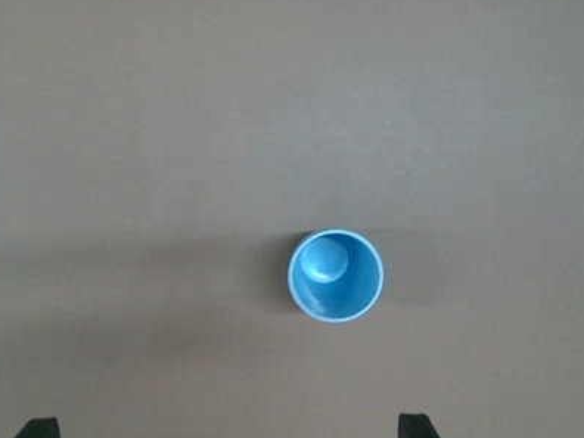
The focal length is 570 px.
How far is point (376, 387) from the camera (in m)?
0.589
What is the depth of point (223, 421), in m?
0.593
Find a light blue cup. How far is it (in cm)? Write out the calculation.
Location: (334, 273)
Endpoints: (288, 276), (382, 276)
Apparent size = 382 - 288 = 94 px
True size ≈ 8.9 cm
Depth = focal length × true size / apparent size = 570 × 8.9 / 94 = 54.0 cm
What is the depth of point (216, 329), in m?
0.587
